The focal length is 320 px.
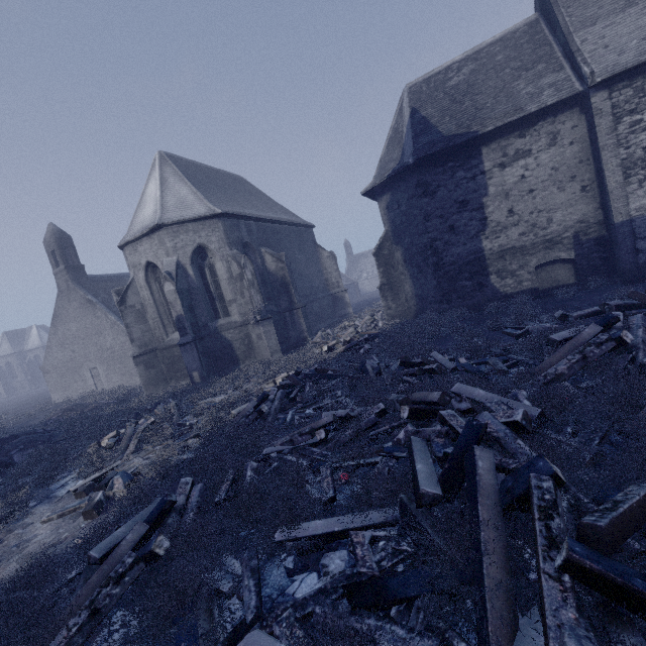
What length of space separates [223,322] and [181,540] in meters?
12.4

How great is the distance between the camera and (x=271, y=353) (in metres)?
15.0

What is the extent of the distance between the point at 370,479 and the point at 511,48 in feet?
60.7

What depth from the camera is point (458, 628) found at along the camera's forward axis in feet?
7.71

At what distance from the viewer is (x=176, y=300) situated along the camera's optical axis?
45.2 feet

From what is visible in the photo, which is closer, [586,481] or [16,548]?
[586,481]

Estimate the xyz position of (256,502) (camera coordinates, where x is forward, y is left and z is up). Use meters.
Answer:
(4.33, 0.89, -2.40)

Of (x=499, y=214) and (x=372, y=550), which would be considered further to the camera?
(x=499, y=214)

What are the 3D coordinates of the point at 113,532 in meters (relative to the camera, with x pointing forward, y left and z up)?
(4.67, 3.03, -3.03)

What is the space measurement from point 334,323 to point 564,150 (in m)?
15.8

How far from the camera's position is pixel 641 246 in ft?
36.9

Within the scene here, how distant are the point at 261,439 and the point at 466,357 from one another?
5.35m

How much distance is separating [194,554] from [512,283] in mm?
14455

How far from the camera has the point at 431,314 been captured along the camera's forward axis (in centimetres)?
1520

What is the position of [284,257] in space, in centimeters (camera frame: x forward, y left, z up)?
(1759, 212, 355)

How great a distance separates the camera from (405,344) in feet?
34.4

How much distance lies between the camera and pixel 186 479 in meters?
5.12

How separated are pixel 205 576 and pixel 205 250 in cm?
1417

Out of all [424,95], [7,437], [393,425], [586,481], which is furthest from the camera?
[424,95]

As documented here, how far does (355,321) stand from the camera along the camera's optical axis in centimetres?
1891

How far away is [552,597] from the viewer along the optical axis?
7.04 ft

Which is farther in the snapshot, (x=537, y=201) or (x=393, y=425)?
(x=537, y=201)

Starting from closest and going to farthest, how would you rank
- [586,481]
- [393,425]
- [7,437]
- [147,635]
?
[147,635], [586,481], [393,425], [7,437]
